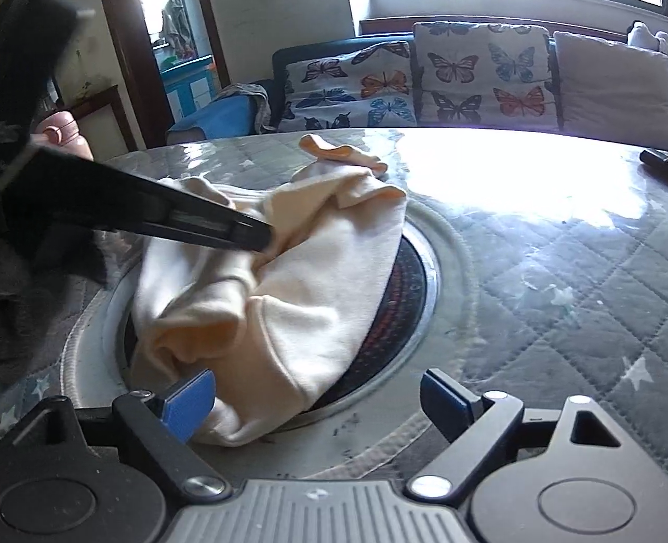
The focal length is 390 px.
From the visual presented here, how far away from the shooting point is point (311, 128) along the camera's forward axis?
1546 millimetres

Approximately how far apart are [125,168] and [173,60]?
349.6 cm

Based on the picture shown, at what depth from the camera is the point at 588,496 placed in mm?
45

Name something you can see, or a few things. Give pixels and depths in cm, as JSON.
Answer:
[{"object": "pink bottle", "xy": [62, 128], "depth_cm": 44.4}, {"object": "cream garment", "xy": [317, 294], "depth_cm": 24.5}]

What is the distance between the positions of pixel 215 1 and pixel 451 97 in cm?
143.2

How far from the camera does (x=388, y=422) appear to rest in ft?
0.582

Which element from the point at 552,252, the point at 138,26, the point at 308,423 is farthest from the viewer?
the point at 138,26

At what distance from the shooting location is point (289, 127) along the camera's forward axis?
5.222 feet

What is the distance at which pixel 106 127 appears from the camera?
2455 mm

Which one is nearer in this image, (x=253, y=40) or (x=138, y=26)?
(x=253, y=40)

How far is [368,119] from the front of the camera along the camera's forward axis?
4.929ft

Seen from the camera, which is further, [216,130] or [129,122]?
[129,122]

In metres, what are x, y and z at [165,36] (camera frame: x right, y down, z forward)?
(-1.704, -2.456, 3.174)

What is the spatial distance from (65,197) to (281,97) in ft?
6.047

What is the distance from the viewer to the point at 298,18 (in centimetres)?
170.4

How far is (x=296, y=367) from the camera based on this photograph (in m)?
0.190

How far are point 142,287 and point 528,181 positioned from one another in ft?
1.203

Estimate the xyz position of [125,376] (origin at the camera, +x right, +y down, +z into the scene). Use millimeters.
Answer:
(-138, 70, 224)
